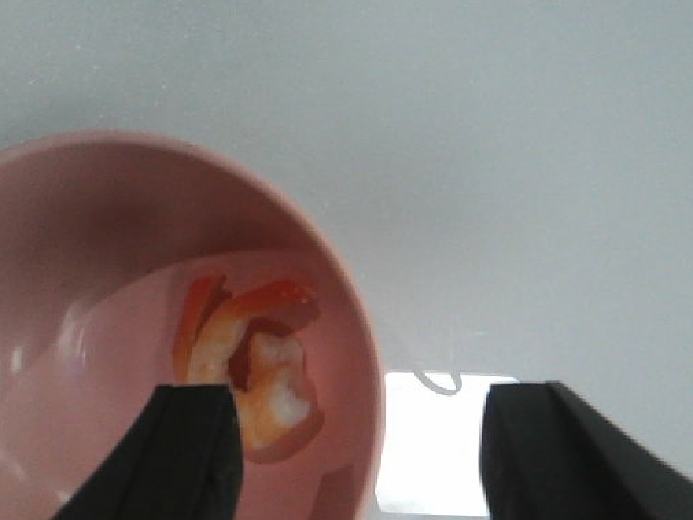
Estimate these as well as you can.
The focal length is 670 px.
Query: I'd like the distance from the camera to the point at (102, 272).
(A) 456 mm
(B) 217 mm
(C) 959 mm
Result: (B)
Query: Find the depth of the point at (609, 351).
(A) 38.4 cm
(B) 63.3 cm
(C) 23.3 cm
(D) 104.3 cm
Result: (C)
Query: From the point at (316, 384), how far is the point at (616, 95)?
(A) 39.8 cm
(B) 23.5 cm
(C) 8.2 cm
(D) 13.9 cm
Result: (D)
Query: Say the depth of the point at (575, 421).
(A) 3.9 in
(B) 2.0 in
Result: (A)
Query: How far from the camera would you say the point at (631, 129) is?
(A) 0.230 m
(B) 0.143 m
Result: (A)
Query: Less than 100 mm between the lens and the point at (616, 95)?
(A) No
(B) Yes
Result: (A)
